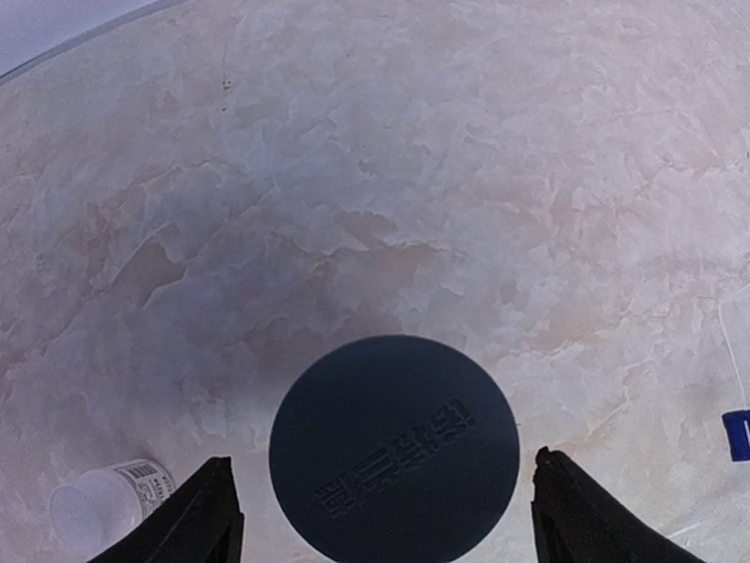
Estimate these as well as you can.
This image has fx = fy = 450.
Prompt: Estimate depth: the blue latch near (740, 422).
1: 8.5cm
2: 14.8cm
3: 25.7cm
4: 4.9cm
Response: 2

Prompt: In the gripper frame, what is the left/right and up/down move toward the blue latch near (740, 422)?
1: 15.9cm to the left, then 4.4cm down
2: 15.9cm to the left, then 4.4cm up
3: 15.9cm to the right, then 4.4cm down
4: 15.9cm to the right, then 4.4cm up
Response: 3

